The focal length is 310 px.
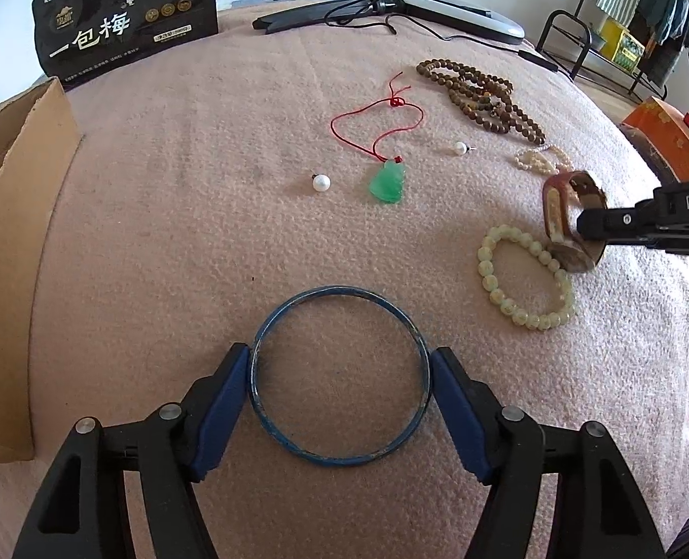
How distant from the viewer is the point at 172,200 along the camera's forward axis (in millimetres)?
145

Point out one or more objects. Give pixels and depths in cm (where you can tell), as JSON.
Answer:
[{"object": "blue bangle", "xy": [339, 378]}, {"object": "pale bead bracelet", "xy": [523, 277]}, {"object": "pink blanket", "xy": [175, 214], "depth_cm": 14.0}]

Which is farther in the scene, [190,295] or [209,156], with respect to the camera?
[209,156]

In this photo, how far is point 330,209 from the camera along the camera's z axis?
148mm

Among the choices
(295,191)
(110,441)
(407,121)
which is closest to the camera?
(110,441)

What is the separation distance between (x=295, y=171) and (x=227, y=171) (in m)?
0.04

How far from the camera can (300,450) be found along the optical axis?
0.10 meters

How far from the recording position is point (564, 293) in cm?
13.7

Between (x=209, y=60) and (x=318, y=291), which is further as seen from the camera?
(x=209, y=60)

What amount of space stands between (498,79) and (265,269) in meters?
0.30

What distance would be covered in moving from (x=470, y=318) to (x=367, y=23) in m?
0.38

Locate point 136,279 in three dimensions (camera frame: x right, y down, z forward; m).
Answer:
(-0.097, 0.001, 0.123)

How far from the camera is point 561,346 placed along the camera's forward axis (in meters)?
0.12

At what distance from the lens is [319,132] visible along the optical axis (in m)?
0.17

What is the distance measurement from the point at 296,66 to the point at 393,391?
0.832 ft

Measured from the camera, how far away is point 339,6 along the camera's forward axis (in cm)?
27.8

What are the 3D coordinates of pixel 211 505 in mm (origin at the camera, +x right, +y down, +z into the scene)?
(-49, 85, 86)

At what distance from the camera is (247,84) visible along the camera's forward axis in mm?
200
